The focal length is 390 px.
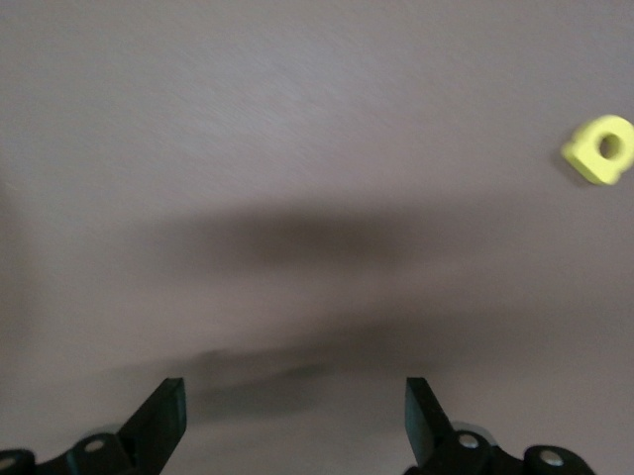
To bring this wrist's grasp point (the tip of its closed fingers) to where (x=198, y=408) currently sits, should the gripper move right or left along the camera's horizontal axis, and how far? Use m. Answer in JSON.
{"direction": "left", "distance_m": 0.048}

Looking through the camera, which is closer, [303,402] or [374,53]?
[374,53]

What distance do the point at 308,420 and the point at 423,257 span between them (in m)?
0.10

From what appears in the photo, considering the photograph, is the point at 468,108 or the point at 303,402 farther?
the point at 303,402

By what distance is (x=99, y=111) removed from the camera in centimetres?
15.9

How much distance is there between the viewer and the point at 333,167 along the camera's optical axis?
166 mm

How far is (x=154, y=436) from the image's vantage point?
12.3cm

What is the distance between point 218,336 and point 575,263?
170mm

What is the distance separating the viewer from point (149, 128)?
161 mm

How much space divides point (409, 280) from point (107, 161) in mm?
142

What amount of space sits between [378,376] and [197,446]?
3.75 inches

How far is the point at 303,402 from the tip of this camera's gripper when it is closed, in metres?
0.03

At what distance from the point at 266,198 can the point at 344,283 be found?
52 millimetres

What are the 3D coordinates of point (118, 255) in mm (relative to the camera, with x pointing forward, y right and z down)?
(169, -89, 6)

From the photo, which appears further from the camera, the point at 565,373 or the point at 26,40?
the point at 565,373

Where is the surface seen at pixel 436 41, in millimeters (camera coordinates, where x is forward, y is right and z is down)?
(159, 49, -84)

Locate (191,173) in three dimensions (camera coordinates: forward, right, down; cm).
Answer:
(16.4, -5.5, -2.9)

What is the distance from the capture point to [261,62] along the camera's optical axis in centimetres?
15.8

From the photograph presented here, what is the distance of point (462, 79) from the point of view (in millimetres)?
162

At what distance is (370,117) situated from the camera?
0.16 m

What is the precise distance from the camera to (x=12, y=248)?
167 mm

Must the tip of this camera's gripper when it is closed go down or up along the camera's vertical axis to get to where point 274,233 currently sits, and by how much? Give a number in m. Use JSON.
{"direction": "up", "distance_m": 0.066}

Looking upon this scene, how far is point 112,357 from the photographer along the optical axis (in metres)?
0.18

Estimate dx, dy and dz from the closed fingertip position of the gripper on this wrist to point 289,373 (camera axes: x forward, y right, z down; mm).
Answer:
(18, -4, 1)

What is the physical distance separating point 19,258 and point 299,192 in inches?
5.00
